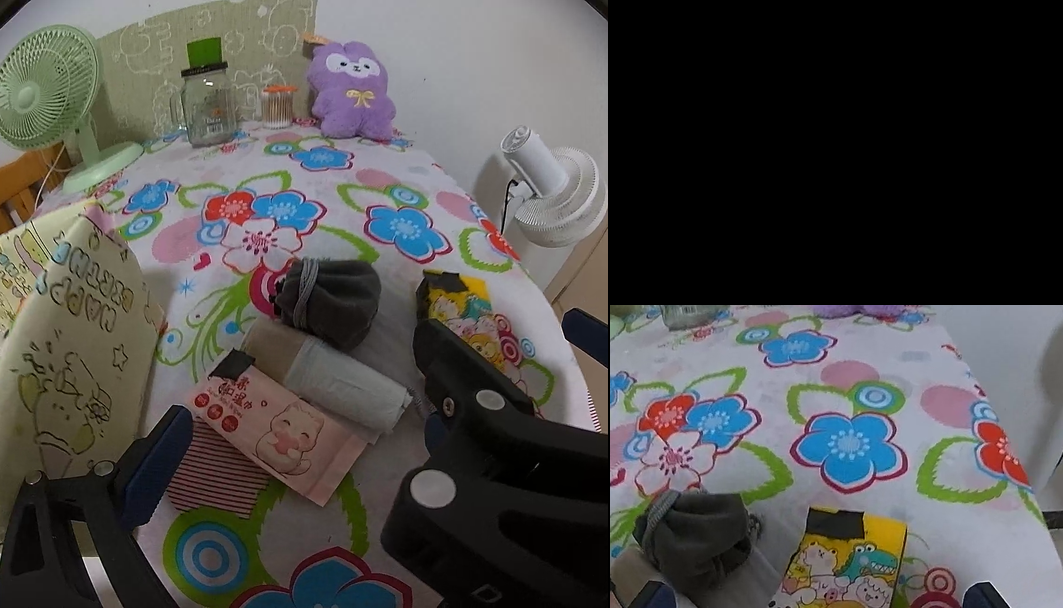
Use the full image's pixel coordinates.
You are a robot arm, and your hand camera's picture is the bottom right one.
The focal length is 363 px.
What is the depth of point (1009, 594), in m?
0.167
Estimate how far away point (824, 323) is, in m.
0.416
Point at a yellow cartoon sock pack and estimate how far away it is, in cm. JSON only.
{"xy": [839, 593], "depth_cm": 15.0}
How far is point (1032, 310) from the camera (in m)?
0.526
